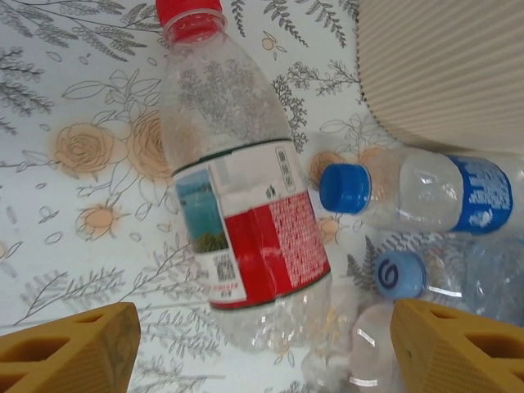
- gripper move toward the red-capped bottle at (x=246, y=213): left: 1 centimeter, up: 1 centimeter and forward: 5 centimeters
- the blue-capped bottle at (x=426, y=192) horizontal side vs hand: right
